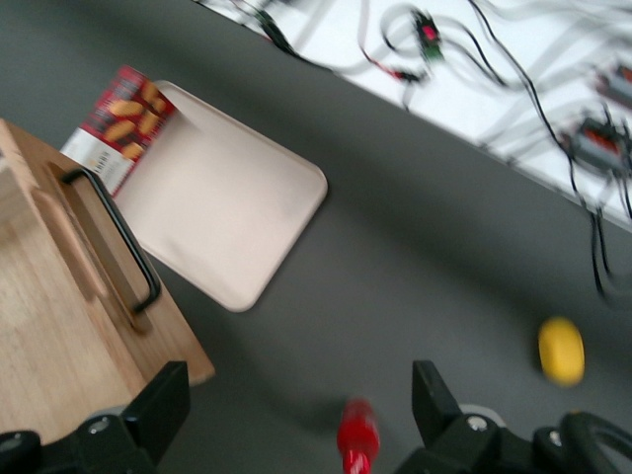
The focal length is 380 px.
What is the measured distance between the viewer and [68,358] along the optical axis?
33.1 cm

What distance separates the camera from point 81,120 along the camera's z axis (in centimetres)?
69.9

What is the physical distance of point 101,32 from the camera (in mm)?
731

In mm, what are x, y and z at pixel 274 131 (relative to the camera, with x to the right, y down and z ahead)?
(-81, -183, 660)

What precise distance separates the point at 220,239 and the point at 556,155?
1.848ft

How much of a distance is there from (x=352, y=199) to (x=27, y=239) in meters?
0.431

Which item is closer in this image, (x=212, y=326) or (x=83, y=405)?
(x=83, y=405)

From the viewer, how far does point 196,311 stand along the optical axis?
0.617 meters

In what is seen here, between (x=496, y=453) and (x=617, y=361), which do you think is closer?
(x=496, y=453)

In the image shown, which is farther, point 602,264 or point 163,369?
point 602,264

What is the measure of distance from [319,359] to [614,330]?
1.444ft

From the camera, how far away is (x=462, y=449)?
0.275 feet

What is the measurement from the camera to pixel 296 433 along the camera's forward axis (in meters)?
0.570

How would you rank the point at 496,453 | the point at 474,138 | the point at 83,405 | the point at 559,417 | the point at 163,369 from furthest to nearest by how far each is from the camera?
the point at 474,138 → the point at 559,417 → the point at 83,405 → the point at 163,369 → the point at 496,453

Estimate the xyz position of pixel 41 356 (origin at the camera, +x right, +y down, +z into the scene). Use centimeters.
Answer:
(-25.0, 10.8, 33.8)

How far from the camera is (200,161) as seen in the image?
0.662 meters

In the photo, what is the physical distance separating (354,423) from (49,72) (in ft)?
2.712

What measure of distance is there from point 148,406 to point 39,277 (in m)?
0.320

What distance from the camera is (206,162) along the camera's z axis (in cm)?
66.1

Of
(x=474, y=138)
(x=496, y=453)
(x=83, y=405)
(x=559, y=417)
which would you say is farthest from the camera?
(x=474, y=138)

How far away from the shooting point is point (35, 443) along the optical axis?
0.092 meters

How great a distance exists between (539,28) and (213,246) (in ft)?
2.199

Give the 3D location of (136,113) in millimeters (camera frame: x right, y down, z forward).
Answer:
(-296, -201, 609)
